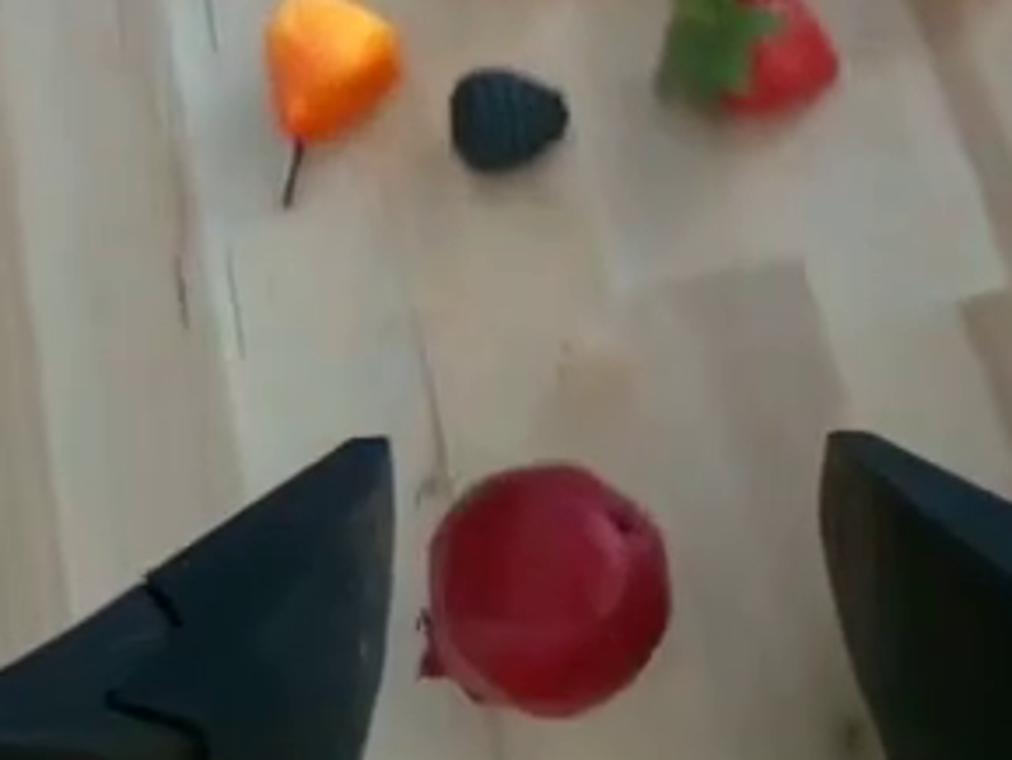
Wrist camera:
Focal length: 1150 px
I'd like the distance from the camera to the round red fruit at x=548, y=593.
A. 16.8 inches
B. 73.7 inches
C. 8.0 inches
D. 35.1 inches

C.

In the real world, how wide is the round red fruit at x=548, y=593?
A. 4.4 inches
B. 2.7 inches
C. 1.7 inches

C.

